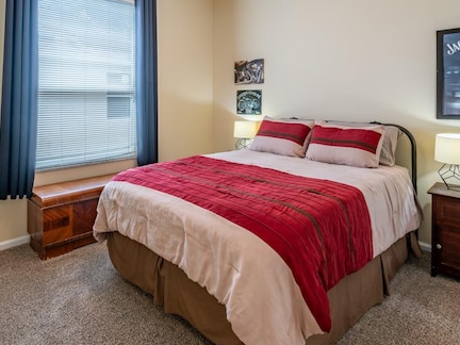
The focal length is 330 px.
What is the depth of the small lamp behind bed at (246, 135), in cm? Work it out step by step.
Edges: (240, 120), (240, 149)
Actual size ≈ 34.3 cm
Size in the image = 149 - 120 = 29 px
Depth = focal length × actual size / size in the image = 330 × 34.3 / 29 = 390.3 cm
